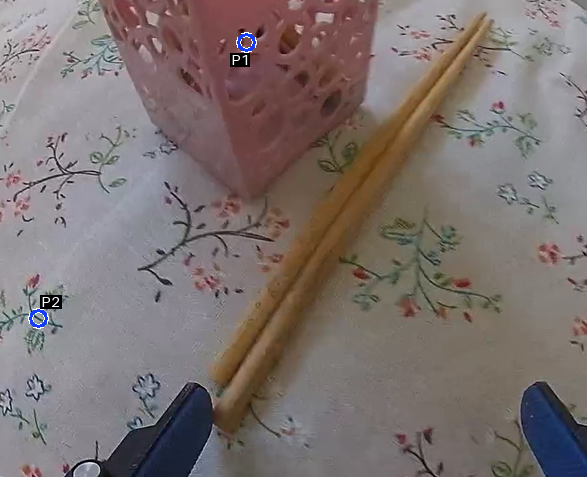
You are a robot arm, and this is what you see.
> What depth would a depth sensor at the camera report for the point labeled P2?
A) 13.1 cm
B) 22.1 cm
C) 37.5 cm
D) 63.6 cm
A
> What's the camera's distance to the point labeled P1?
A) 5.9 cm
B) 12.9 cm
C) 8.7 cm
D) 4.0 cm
C
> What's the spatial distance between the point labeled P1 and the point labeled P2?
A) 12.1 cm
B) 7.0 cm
A
